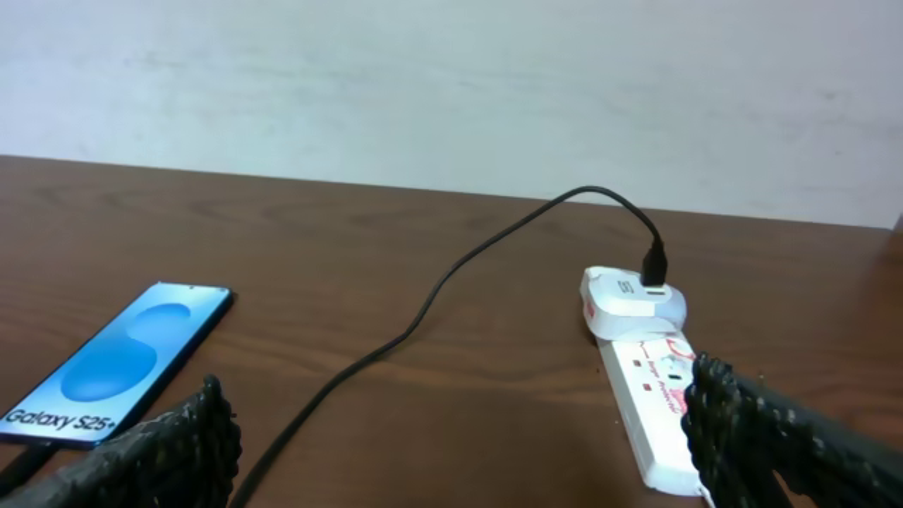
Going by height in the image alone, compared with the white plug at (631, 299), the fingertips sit lower.
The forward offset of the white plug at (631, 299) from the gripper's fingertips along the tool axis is 21.5 centimeters.
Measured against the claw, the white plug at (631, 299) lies right.
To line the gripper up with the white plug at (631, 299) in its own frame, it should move 13.1 centimeters right and 9.7 centimeters down.
